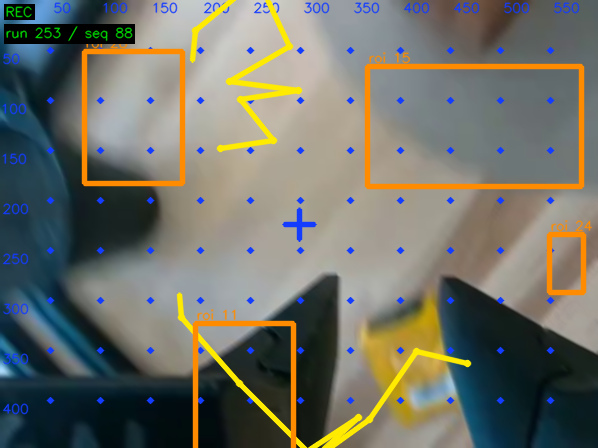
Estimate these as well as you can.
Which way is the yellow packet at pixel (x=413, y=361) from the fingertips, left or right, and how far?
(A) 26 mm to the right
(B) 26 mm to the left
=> A
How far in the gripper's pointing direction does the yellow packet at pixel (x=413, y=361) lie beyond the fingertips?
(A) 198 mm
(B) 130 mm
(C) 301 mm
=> B
